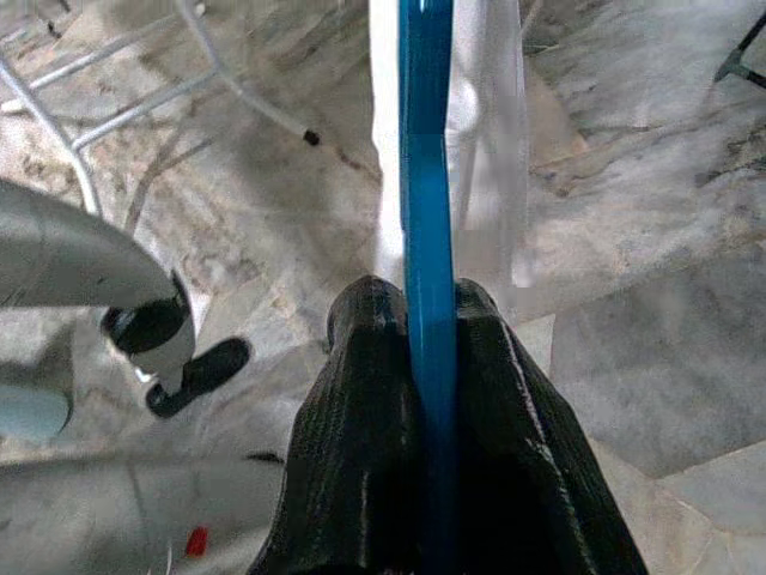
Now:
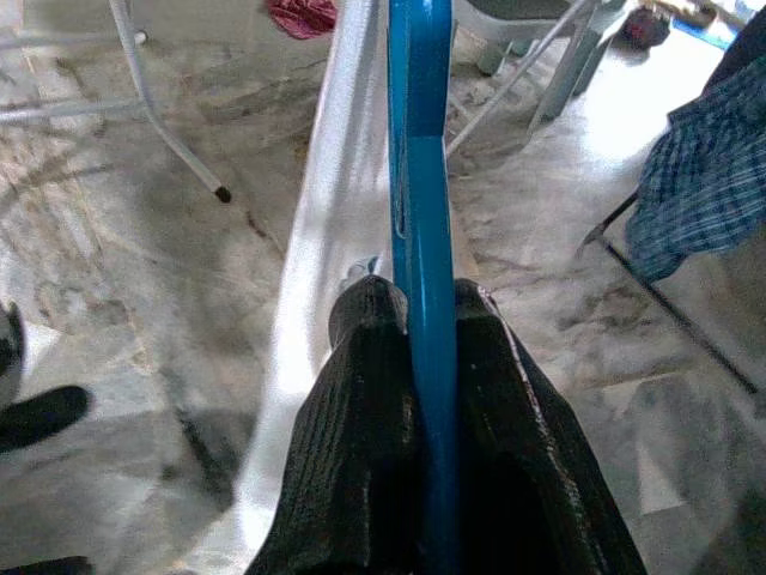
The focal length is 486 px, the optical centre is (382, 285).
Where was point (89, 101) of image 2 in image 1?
[175, 85]
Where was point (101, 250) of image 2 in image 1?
[222, 218]
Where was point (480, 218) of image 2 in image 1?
[580, 87]
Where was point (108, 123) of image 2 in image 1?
[196, 101]
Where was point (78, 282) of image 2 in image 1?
[212, 249]
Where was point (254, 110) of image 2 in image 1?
[319, 45]
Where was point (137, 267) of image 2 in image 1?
[255, 225]
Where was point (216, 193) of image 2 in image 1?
[304, 138]
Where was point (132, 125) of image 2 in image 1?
[216, 96]
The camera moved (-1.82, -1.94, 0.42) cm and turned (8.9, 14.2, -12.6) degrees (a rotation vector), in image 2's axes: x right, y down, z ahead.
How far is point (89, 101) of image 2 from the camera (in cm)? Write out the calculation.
Same point in image 1: (175, 85)
Lens distortion: small
With the camera's turn undone = (175, 85) rotated by (-8.9, -14.2, 12.6) degrees = (80, 92)
Parallax in x = 80 - 89 = -9 px, too small to triangulate
Depth by eye: about 102.8 cm
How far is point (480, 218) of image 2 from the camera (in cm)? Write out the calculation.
Same point in image 1: (580, 87)
Lens distortion: small
With the camera's turn undone = (580, 87) rotated by (-8.9, -14.2, 12.6) degrees = (471, 210)
Parallax in x = 471 - 480 = -9 px, too small to triangulate
Depth by eye: about 113.6 cm
